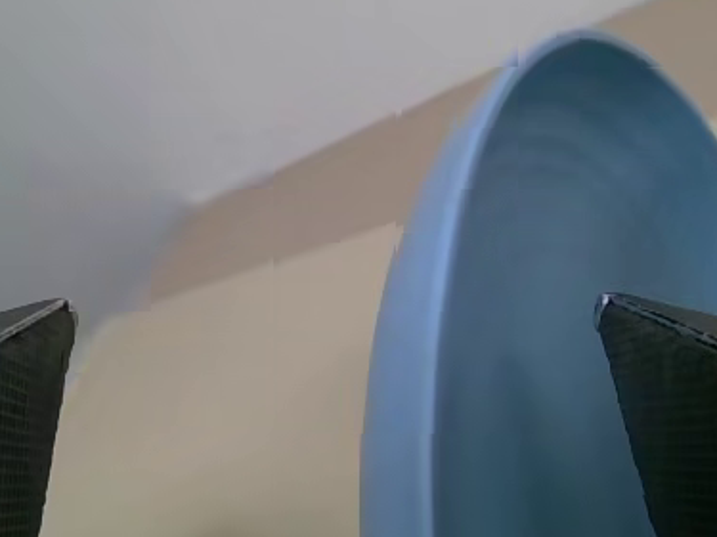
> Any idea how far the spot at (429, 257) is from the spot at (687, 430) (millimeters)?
36
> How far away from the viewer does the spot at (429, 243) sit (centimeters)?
10.3
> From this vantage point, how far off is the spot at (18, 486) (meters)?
0.073
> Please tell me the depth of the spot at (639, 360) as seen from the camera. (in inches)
3.8
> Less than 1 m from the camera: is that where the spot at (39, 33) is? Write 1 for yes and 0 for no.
1
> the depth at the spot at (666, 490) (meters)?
0.091
